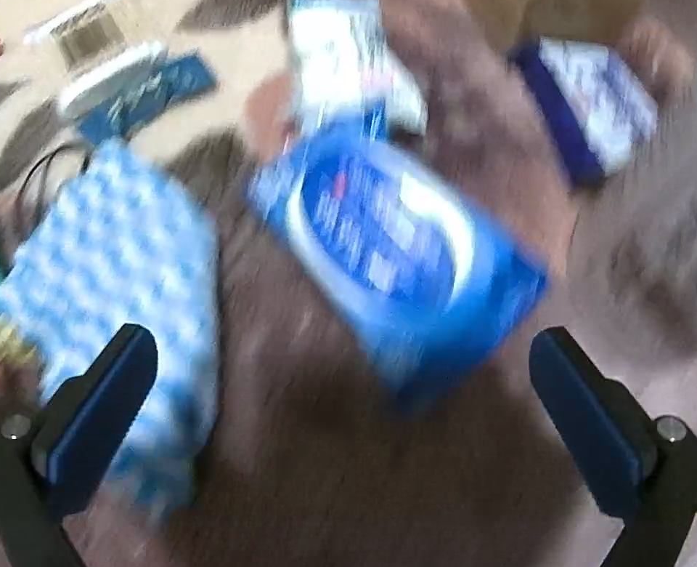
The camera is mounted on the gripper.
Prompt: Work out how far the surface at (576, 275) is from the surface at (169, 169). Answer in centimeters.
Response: About 20.4 cm.

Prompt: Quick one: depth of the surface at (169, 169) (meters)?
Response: About 0.206 m.

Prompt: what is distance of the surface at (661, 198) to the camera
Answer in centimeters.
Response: About 12.6 cm.

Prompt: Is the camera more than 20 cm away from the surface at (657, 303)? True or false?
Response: False.

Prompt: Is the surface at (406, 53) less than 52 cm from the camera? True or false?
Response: True.

